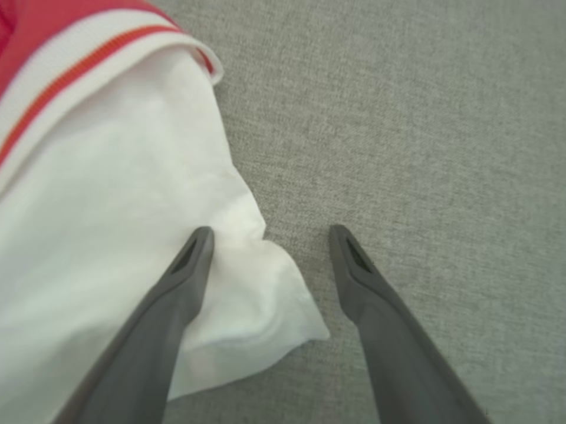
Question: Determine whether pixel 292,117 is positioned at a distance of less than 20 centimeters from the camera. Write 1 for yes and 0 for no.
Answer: 1

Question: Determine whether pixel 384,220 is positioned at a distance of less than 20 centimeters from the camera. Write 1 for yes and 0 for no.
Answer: 1

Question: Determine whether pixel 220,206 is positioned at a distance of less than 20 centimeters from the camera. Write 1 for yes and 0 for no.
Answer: 1

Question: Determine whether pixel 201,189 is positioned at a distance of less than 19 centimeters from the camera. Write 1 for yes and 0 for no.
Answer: 1

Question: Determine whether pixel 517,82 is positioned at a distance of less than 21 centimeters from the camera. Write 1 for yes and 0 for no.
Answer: 1

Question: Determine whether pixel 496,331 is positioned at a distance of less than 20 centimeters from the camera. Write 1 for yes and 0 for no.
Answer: 1

